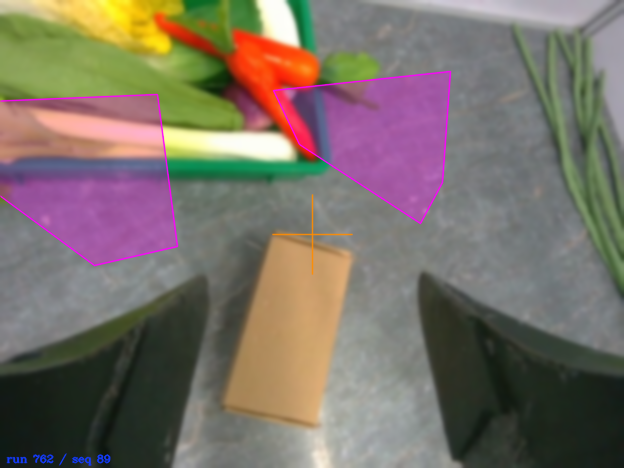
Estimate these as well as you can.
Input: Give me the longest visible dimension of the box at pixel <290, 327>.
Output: 0.179 m.
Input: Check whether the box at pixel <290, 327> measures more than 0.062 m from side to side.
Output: Yes.
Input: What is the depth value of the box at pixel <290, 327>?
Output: 0.381 m.
